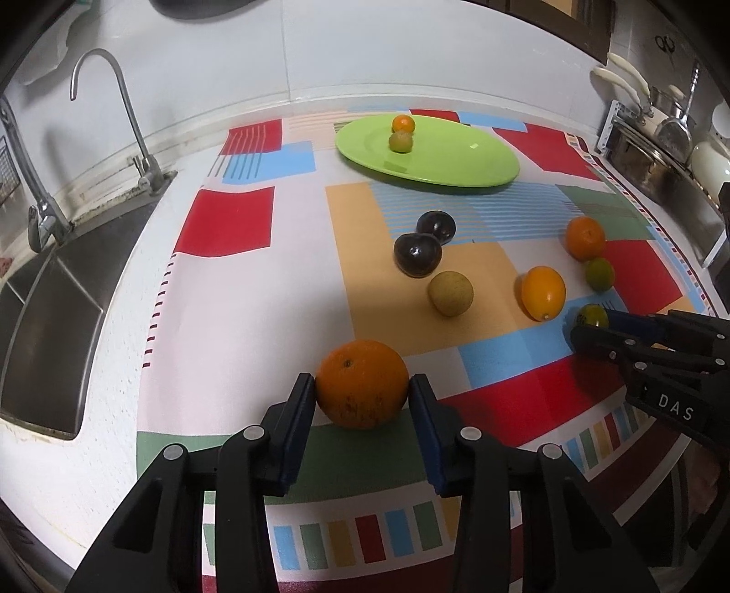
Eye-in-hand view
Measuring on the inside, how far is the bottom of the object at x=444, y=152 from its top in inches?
0.6 inches
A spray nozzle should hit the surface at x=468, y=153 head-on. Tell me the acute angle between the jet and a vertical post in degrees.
7 degrees
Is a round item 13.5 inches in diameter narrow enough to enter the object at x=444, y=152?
no
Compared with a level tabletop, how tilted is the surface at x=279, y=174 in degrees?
0 degrees
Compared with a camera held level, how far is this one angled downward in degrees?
53 degrees
